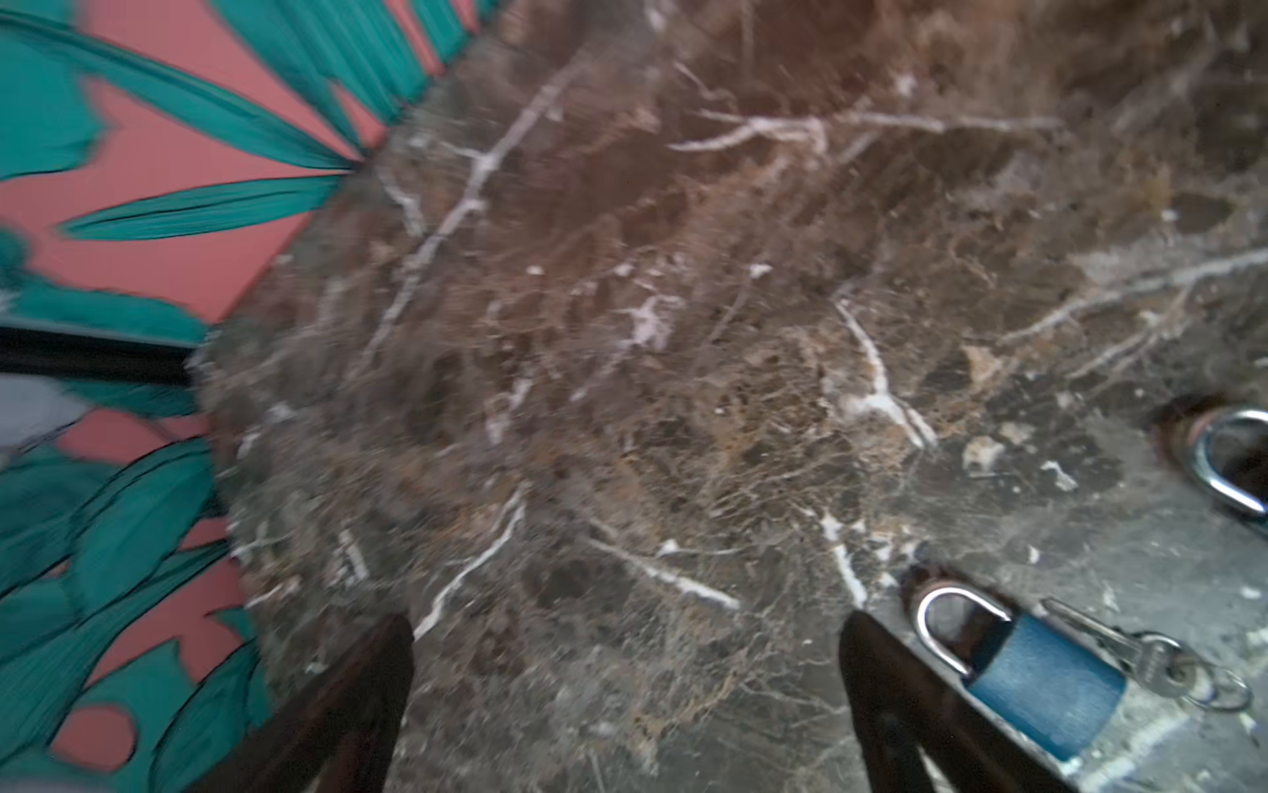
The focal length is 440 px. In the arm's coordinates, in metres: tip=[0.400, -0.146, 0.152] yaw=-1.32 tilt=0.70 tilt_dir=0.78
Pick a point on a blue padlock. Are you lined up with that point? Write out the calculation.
Blue padlock: pixel (1035, 679)
Where the gripper would land if lowered straight down: (727, 525)
Offset right in the picture: about 0.114 m
Offset up in the picture: about -0.044 m
Picture right, in the arm's axes = (cos(yaw), sin(yaw)) = (cos(-1.32), sin(-1.32)) = (0.248, -0.969)
Picture up, in the arm's axes = (-sin(yaw), cos(yaw)) = (0.969, 0.248)
Move = offset right * picture right + offset up * picture up = 0.114 * (0.248, -0.969) + (-0.044) * (0.969, 0.248) = (-0.014, -0.121) m
New position = tip + move = (0.400, -0.146) + (-0.014, -0.121) = (0.386, -0.267) m
Length of the move = sqrt((-0.014)^2 + (-0.121)^2) = 0.122 m
Lined up (within 0.02 m)? 0.122 >= 0.02, so no
